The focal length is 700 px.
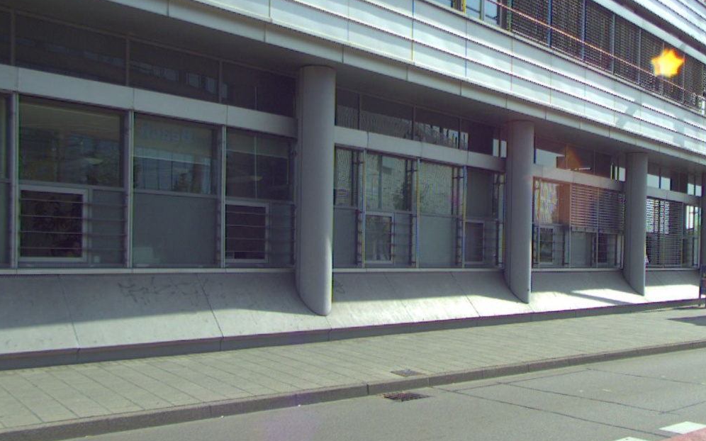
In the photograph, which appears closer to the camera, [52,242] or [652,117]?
[52,242]

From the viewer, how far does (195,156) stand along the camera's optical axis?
1114cm

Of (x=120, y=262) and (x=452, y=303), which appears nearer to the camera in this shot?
(x=120, y=262)

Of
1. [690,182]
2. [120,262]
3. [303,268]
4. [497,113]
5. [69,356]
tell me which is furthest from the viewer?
[690,182]

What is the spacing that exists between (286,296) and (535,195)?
8341mm

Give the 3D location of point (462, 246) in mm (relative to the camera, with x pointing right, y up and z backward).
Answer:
(2392, -549, -15267)

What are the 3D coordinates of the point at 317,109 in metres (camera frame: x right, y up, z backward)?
(-0.56, 1.71, -11.48)

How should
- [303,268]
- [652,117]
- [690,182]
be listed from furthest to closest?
[690,182], [652,117], [303,268]

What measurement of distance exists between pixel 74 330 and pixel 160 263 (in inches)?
76.7

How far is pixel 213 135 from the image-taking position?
11.3m

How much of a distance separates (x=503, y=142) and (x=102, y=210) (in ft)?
31.3

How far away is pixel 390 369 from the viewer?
886 cm

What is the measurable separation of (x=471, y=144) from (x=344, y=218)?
411 cm

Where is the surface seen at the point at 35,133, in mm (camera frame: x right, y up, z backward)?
(-5479, 1433, -12436)

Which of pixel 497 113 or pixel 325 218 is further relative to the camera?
pixel 497 113

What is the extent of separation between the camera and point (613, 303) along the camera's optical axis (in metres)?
17.9

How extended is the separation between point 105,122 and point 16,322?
12.3 ft

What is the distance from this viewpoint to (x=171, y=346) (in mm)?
9499

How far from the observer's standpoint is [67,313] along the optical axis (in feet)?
29.2

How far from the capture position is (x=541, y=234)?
18.7 metres

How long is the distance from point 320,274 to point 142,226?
9.28ft

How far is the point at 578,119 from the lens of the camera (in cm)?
1625

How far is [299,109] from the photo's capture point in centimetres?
1165
